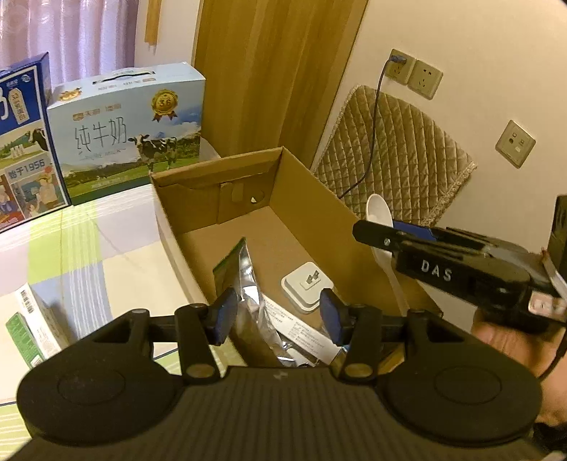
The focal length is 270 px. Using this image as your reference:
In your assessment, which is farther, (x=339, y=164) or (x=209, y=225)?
(x=339, y=164)

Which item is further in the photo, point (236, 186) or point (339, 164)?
point (339, 164)

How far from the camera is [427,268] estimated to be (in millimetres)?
141

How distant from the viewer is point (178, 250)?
0.807 ft

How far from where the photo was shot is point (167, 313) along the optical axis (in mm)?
324

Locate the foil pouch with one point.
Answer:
(257,315)

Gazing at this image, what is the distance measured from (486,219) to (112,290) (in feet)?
2.70

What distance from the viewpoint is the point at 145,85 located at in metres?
0.34

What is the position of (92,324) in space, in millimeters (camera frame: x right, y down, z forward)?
(-254, 127, 278)

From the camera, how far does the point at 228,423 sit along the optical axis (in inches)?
1.71

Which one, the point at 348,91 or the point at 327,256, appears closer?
the point at 327,256

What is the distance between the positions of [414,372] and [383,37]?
84.9 centimetres

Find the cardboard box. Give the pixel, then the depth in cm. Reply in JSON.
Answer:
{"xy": [311, 199], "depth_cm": 39.7}

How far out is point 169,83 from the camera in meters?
0.36

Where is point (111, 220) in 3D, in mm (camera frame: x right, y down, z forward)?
(-295, -16, 394)

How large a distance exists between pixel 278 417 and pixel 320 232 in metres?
0.37

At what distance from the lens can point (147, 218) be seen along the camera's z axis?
0.42m

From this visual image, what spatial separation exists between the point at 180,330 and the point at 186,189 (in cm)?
30.3

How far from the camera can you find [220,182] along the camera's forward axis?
1.247ft
